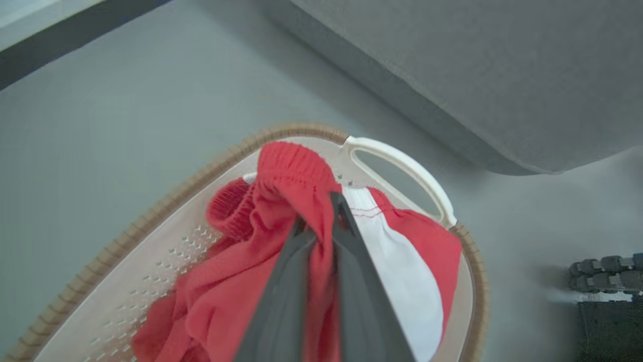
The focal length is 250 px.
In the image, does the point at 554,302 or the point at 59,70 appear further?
the point at 554,302

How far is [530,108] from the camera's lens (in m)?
0.235

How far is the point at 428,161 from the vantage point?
1.291 ft

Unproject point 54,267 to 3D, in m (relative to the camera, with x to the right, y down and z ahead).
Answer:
(-0.286, 0.081, 0.241)

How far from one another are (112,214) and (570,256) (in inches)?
27.44

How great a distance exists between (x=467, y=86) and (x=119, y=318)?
394mm

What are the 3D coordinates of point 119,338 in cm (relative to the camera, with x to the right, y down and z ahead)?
(-17.4, 12.5, 19.7)

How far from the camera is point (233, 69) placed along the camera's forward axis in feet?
1.221

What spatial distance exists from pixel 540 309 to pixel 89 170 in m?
0.654

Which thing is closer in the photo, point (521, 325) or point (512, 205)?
point (521, 325)

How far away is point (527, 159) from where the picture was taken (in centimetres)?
27.6

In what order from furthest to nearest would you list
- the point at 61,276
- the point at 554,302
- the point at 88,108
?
the point at 554,302 > the point at 88,108 > the point at 61,276

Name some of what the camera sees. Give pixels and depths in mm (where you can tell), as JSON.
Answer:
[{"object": "red clothing", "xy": [282, 196]}, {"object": "basket", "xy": [402, 161], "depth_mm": 190}]

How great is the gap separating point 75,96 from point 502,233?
0.650 m

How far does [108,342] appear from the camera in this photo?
18.9cm

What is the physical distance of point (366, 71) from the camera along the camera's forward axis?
1.047ft

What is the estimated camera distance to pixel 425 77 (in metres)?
0.272

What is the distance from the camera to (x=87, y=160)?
11.02 inches
